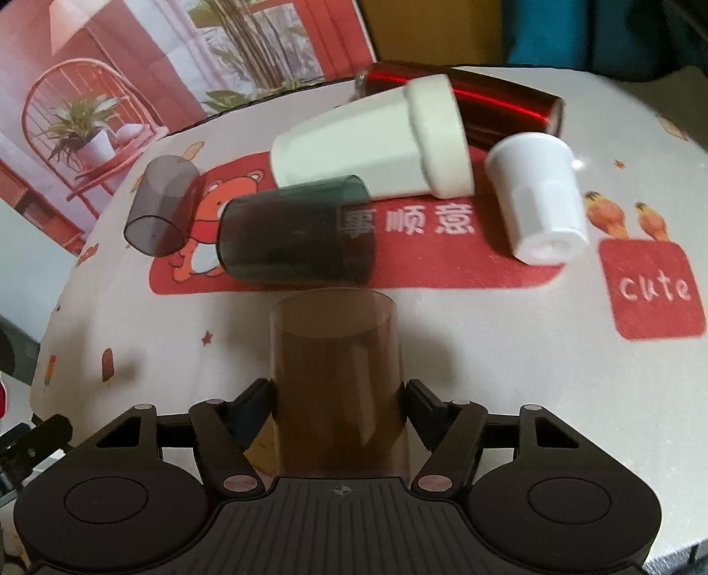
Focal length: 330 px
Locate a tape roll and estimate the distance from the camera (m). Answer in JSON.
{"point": null, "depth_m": null}
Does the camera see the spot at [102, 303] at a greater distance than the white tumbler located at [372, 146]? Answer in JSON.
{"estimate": true}
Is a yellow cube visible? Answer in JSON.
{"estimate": false}
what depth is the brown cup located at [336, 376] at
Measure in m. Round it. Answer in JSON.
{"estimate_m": 0.11}
